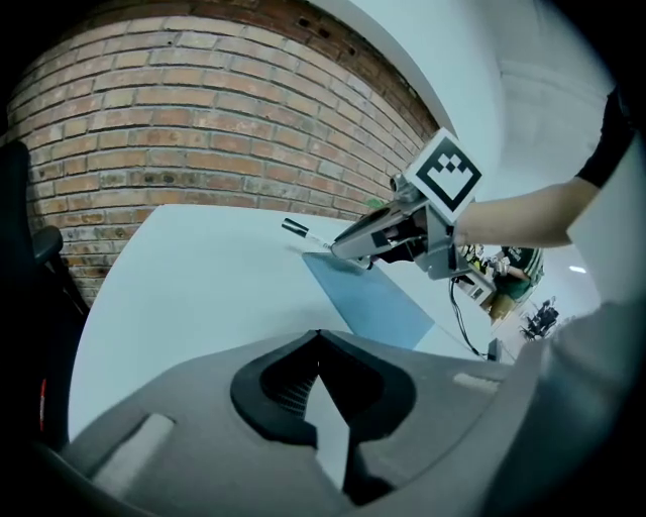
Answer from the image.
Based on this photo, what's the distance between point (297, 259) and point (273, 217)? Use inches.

7.2 in

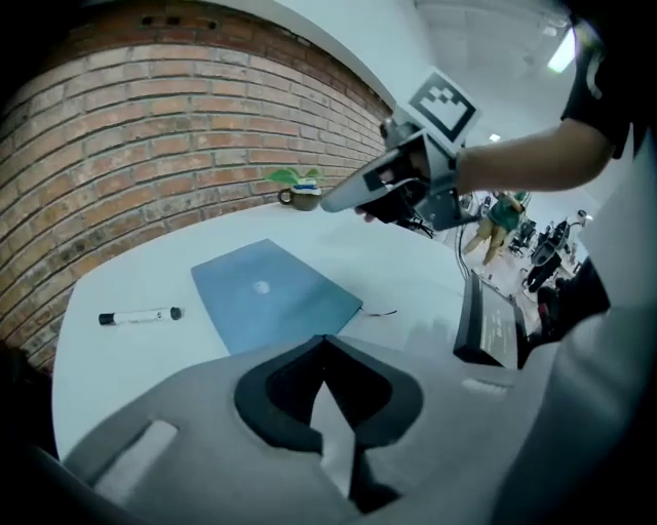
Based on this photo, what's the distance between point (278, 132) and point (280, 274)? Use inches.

23.4 in

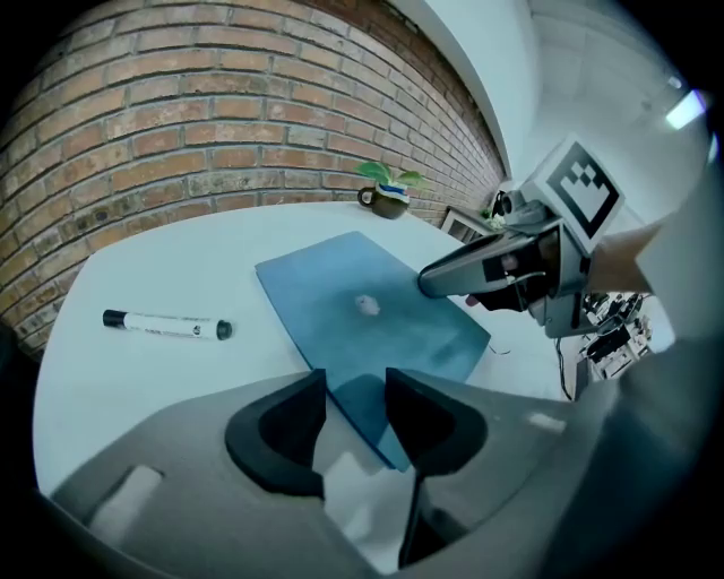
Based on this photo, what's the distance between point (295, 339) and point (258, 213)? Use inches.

11.5 in

